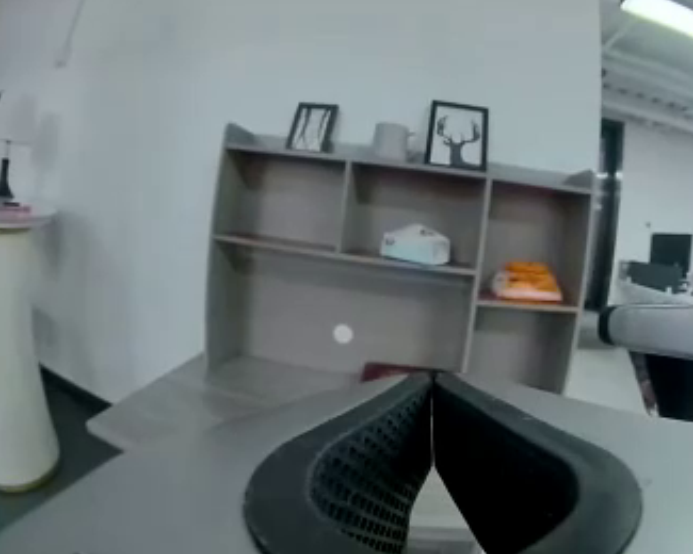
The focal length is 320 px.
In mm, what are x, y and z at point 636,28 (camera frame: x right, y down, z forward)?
(2113, -1842, 1330)

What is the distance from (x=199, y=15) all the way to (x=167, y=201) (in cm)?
60.0

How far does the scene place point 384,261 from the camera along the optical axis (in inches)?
26.97

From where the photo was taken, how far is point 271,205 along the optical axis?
86.0 centimetres

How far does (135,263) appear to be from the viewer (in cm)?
98.4

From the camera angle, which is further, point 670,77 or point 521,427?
point 670,77

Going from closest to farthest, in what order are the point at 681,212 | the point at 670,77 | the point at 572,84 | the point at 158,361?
the point at 572,84
the point at 158,361
the point at 670,77
the point at 681,212

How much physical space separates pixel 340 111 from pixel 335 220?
28.8 cm

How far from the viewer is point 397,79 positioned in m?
0.736

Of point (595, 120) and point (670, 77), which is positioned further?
point (670, 77)

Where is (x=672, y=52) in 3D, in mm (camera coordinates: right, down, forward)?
(2589, -1779, 1348)

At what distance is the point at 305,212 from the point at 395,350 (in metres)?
0.433

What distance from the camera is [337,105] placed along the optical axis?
768 millimetres

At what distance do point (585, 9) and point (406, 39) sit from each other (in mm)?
578

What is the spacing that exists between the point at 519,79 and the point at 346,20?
0.517 meters

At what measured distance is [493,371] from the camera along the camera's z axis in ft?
2.642

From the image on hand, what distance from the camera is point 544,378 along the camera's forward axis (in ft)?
2.465

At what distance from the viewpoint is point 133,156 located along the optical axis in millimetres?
937

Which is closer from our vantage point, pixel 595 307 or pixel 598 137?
pixel 598 137

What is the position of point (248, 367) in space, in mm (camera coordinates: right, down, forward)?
(-260, 239, 871)

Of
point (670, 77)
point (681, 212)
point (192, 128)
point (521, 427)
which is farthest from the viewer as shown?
point (681, 212)

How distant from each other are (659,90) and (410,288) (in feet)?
12.240

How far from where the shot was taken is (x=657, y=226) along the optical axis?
258.0 centimetres
